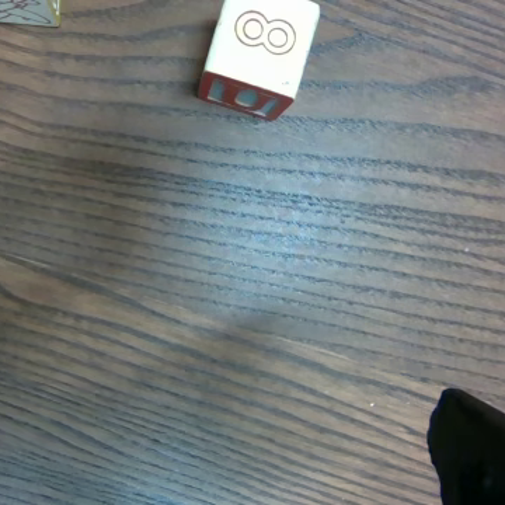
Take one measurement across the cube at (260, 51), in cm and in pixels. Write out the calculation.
Real span ≈ 2.9 cm
Endpoints: (214, 38), (304, 65)
Apparent span = √((304 - 214)² + (65 - 38)²) = 94 px
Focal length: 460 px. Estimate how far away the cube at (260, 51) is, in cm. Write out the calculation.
Depth = focal length × real span / apparent span = 460 × 2.9 / 94 = 14.2 cm
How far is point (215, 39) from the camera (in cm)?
14.2
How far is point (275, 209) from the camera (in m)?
0.174
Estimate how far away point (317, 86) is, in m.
0.173
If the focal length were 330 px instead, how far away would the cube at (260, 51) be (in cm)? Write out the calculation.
Depth = focal length × real span / apparent span = 330 × 2.9 / 94 = 10.2 cm
